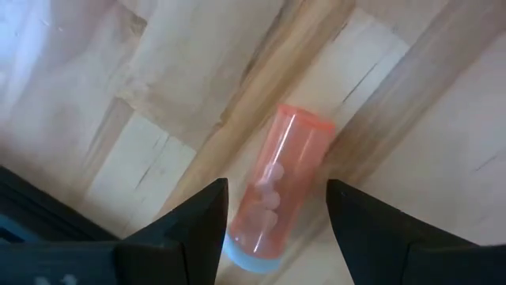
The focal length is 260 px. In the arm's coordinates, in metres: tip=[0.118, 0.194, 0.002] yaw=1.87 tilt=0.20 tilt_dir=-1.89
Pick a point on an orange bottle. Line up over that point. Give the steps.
Orange bottle: pixel (281, 186)
Spot straight below the gripper: (278, 188)
Error right in the image ≈ 0.002 m
Error up in the image ≈ 0.003 m
Image right, in the arm's axes = (cos(yaw), sin(yaw)) = (cos(1.87), sin(1.87)) = (-0.295, 0.956)
Image up, in the arm's axes = (-sin(yaw), cos(yaw)) = (-0.956, -0.295)
Move = error right × image right + error up × image up = 0.002 × (-0.295, 0.956) + 0.003 × (-0.956, -0.295) = (-0.003, 0.001) m
Target = tip + move = (0.118, 0.194) + (-0.003, 0.001) = (0.115, 0.195) m
Distance to move = √((-0.003)² + 0.001²) = 0.003 m
Already lined up (within 0.02 m)? 0.003 < 0.02, so yes
